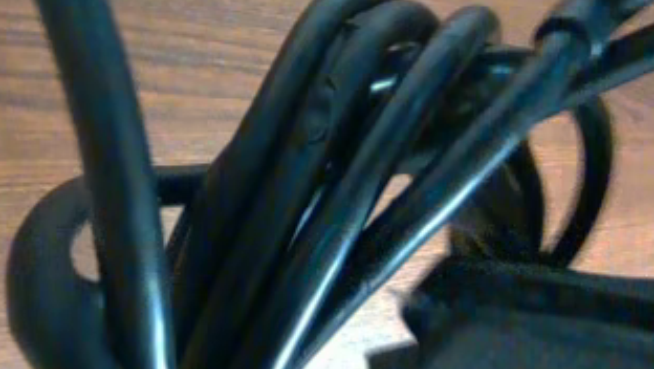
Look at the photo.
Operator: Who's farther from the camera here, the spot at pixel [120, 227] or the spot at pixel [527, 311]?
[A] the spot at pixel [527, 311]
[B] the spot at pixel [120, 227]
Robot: A
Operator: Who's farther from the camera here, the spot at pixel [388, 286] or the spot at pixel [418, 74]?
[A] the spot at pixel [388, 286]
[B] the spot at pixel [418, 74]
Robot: A
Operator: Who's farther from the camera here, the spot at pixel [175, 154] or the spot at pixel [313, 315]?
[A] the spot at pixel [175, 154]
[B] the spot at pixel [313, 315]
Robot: A
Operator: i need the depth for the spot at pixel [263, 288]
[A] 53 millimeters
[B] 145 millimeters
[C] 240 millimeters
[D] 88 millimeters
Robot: D
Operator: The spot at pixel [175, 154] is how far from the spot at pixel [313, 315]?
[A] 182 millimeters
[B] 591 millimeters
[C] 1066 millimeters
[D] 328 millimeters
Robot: A
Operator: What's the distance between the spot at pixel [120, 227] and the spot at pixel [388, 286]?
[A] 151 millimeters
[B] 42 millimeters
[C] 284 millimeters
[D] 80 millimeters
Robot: C
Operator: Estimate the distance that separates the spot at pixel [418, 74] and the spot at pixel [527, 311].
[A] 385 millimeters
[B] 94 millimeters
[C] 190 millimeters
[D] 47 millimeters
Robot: D
